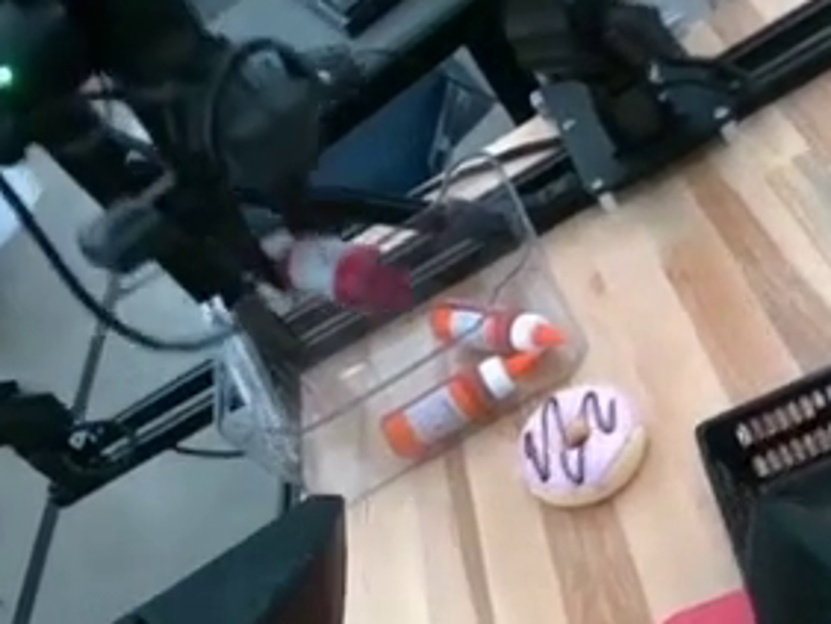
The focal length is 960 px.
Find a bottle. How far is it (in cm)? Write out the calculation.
Position in the image: (464, 401)
Opposite edges: (389, 445), (540, 354)
Span in pixels = sqrt((540 - 389)^2 + (445 - 354)^2) = 176 px
True span: about 12.4 cm
Distance from the camera = focal length * true span / span in pixels = 960 * 12.4 / 176 = 67.6 cm
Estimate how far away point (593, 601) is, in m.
0.540
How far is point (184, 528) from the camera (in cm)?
245.6
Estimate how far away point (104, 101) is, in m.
0.509
